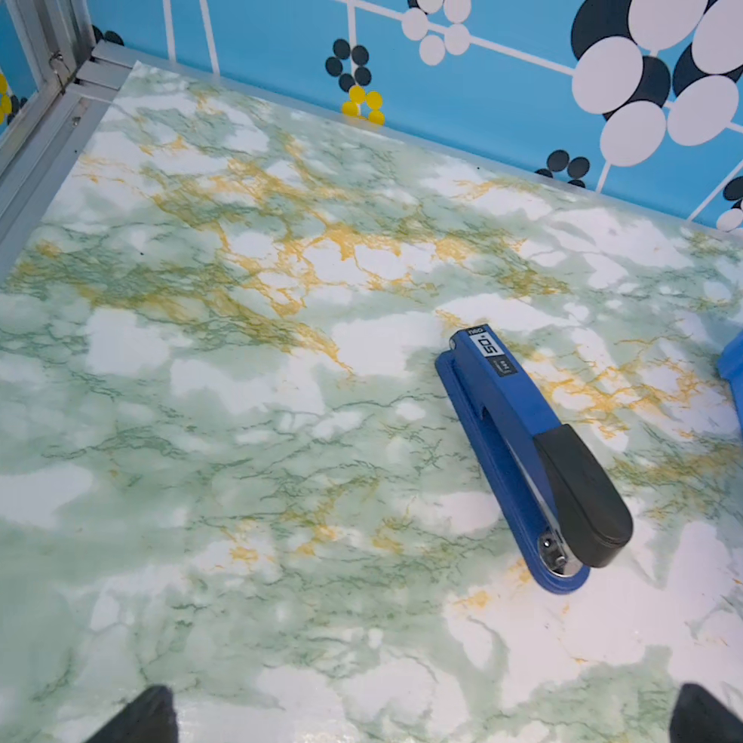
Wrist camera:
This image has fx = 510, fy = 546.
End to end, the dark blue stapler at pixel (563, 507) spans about 13.9 centimetres.
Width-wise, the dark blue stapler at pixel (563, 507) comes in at 5.7 centimetres.
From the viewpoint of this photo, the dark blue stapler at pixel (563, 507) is 24.9 centimetres away.
